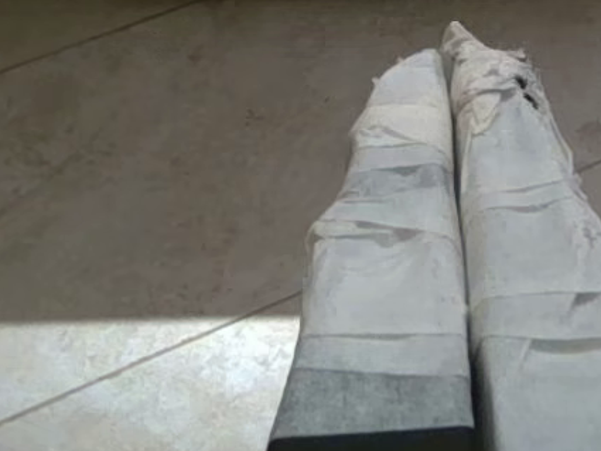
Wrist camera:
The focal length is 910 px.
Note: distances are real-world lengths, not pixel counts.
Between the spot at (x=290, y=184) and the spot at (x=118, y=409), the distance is 23.5 cm.
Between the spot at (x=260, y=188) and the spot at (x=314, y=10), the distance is 20.5 cm.
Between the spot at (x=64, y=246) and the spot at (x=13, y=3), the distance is 29.1 cm.
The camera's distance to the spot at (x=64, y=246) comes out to 82.0 cm.
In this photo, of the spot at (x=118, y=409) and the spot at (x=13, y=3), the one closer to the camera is the spot at (x=118, y=409).
